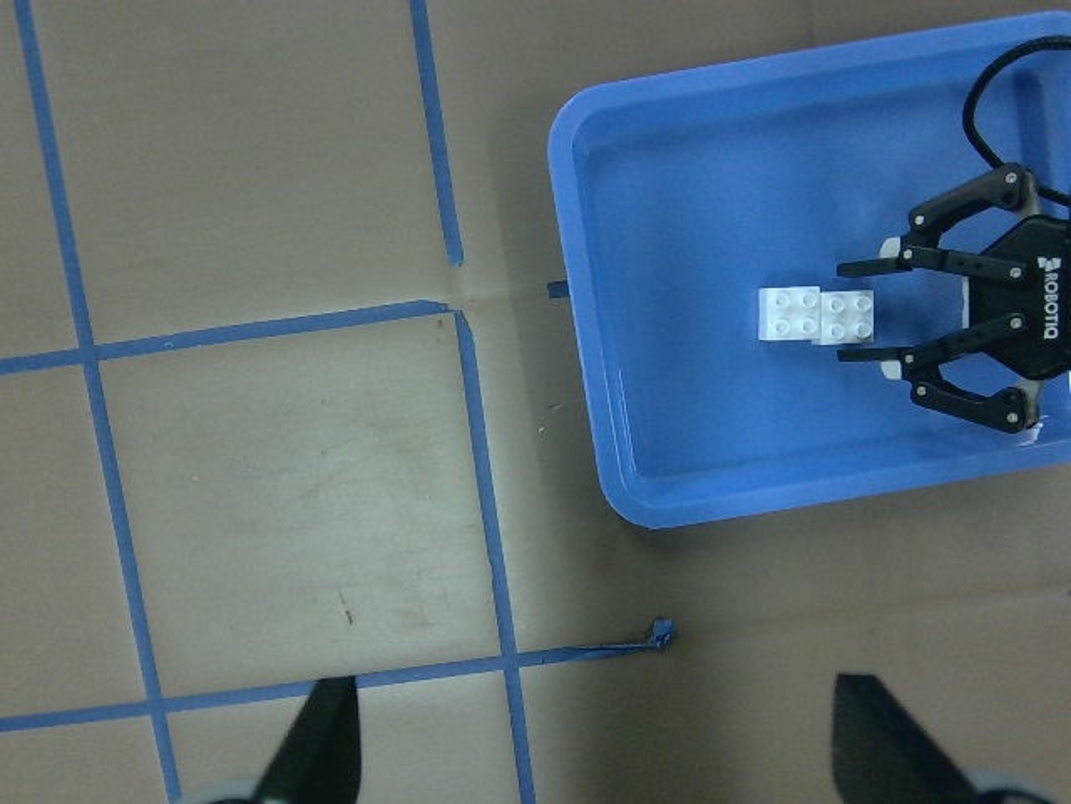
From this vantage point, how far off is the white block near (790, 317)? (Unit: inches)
18.7 in
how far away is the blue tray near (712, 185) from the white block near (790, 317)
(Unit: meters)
0.096 m
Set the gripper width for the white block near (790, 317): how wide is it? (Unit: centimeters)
3.5 cm
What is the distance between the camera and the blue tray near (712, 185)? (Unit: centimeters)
48.4 cm
